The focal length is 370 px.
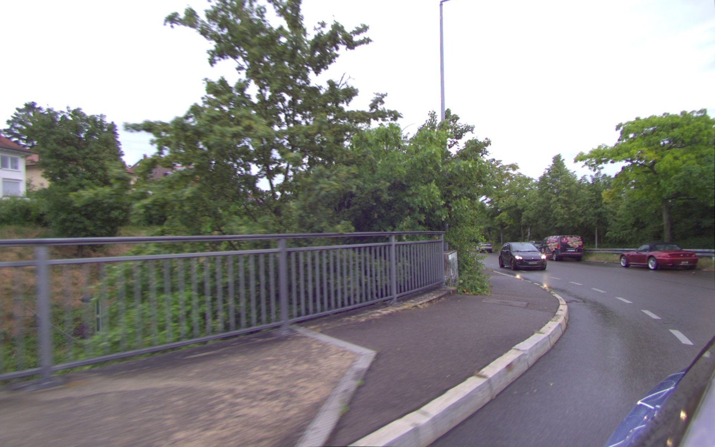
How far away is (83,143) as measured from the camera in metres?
32.2

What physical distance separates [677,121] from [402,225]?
1993 centimetres

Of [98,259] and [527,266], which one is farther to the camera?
[527,266]

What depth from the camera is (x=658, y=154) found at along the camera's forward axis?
62.2 ft

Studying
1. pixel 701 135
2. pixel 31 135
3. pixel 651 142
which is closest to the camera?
pixel 701 135

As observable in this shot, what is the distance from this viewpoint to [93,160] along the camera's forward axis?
33.8 m

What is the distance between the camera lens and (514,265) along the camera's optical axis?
19.7m

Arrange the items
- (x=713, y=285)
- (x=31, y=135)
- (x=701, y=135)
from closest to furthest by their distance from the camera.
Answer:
1. (x=713, y=285)
2. (x=701, y=135)
3. (x=31, y=135)

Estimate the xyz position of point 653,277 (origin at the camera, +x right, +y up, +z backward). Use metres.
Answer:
(10.83, -2.03, -13.33)

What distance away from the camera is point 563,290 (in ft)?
35.3

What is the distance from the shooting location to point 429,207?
9.08 meters

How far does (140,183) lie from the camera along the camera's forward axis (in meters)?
6.19

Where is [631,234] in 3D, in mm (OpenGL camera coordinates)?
(22364, -1139, -29622)

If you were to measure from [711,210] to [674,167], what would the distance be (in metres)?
9.90

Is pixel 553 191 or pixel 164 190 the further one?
pixel 553 191

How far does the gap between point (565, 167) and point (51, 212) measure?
143ft

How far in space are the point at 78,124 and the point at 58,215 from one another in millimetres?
7134

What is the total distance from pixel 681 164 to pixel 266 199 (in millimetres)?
20556

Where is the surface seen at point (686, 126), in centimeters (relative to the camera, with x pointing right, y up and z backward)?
(1649, 439, -1828)

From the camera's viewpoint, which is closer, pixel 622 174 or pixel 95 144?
pixel 622 174

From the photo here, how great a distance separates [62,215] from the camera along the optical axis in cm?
2881

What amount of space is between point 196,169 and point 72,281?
3213 mm

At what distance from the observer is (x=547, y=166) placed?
3513 cm
